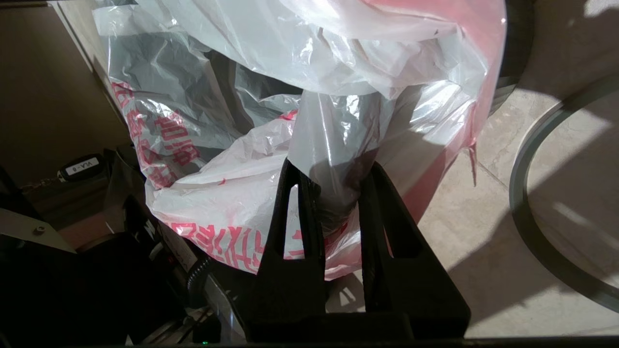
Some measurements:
**Question:** between the surface at (597, 283) and the surface at (37, 224) which is further from camera
**Answer:** The surface at (37, 224), by depth.

**Question:** Is the surface at (26, 218) farther from the camera than the surface at (592, 34), or is it the other way around?
**Answer:** The farther one is the surface at (26, 218).

**Question:** Depth comparison between the surface at (97, 134) and the surface at (533, 118): which is farther?
**Answer:** The surface at (97, 134).

**Question:** I want to know how far the surface at (26, 218) is from the surface at (97, 134). I need it in millimetres.
**Answer:** Somewhere around 859 mm.

**Question:** camera to the surface at (579, 97) distance pls
I need it in millimetres.
**Answer:** 290 mm or so.

